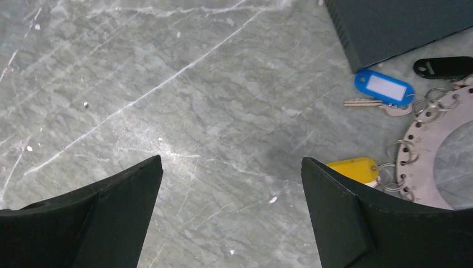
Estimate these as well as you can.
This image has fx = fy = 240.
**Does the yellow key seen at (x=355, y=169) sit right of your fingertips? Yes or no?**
Yes.

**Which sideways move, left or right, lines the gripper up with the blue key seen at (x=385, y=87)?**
Right.

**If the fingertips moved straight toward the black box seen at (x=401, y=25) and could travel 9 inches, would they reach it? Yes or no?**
Yes.

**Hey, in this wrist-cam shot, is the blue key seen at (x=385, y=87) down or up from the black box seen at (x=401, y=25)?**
Down.

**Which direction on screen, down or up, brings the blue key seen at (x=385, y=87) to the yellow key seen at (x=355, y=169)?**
Down.

